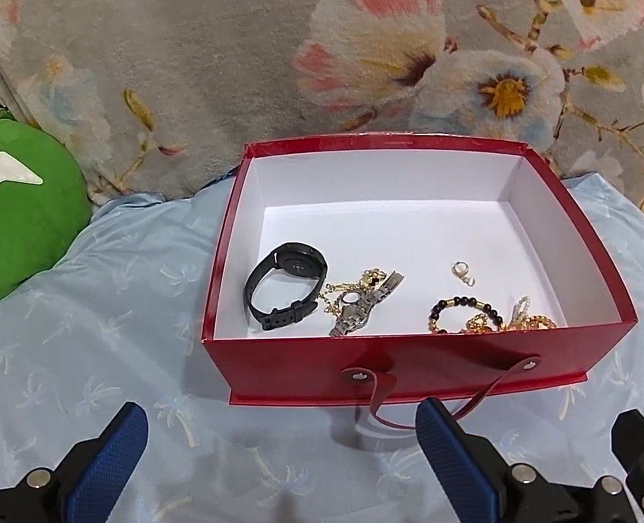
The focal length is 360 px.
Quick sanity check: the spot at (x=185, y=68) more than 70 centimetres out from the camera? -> nope
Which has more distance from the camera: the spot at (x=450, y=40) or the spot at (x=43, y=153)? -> the spot at (x=43, y=153)
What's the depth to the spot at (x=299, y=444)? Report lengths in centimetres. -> 23.1 centimetres
